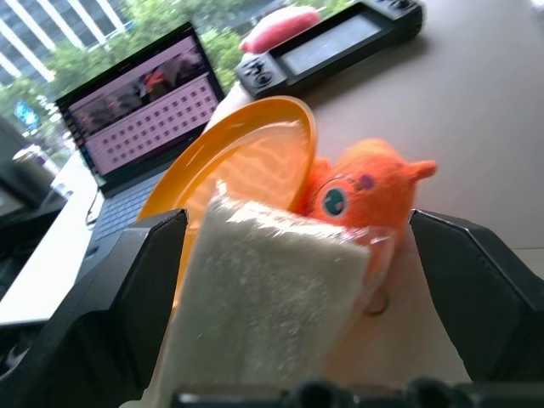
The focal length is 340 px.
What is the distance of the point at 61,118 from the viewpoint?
21.94 inches

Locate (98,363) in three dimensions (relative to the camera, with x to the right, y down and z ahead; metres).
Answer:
(-0.033, 0.030, 0.062)

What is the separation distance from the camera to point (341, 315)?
0.12 m

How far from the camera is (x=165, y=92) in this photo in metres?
0.55

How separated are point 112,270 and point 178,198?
0.767 feet

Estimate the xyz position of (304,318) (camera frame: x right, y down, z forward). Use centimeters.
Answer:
(1.1, 4.0, 11.7)

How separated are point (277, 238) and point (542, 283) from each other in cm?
8.4

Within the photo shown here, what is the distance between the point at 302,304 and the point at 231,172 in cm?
16.8

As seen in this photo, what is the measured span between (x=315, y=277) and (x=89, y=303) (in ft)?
0.26

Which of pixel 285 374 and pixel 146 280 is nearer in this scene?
pixel 146 280

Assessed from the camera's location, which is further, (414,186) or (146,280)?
(414,186)

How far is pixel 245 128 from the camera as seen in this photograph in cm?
28.4

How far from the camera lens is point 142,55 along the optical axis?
529 mm

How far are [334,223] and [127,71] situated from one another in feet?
1.68

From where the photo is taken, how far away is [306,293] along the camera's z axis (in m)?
0.12

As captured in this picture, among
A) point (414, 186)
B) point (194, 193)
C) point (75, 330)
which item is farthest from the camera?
point (194, 193)

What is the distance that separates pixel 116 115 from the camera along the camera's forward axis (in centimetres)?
56.0

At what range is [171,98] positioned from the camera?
55.0 cm

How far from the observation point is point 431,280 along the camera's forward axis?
93mm

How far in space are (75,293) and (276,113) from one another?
0.22m

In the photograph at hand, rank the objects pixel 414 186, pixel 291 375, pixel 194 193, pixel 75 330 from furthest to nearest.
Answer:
1. pixel 194 193
2. pixel 414 186
3. pixel 291 375
4. pixel 75 330

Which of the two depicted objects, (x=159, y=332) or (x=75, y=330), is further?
(x=159, y=332)

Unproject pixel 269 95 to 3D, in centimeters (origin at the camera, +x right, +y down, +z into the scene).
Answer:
(-0.3, -11.3, 34.3)
